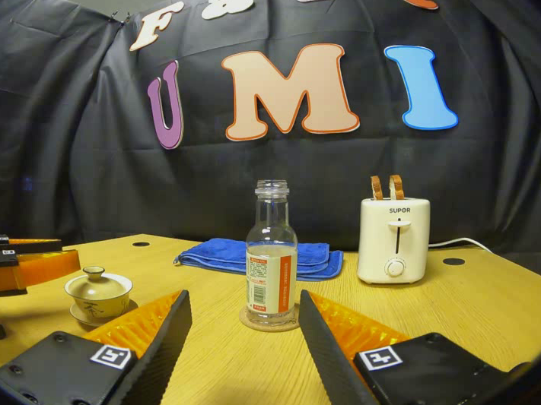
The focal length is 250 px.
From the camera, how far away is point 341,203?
0.548 metres

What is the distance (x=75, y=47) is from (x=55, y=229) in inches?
32.63

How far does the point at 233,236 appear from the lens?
656 mm

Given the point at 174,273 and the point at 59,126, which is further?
the point at 59,126

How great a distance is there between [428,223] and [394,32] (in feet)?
1.858

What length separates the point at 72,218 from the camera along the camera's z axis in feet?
2.133

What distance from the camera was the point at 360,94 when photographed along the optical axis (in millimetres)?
494

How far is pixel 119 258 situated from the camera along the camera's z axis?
1.574ft

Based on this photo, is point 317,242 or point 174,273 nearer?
point 174,273

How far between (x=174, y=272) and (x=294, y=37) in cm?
71.6

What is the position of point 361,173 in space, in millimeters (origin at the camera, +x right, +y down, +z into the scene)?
(208, -72, 523)

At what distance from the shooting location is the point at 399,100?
1.535 feet

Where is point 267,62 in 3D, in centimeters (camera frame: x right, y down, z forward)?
(0.0, -41.5, 54.3)

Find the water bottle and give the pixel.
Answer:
(271, 256)

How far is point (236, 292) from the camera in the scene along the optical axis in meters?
0.356

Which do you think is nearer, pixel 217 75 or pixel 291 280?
pixel 291 280

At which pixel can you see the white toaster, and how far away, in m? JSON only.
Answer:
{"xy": [393, 238], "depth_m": 0.331}

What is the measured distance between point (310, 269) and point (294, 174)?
26.2 centimetres

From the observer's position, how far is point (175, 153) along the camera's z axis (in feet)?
2.205
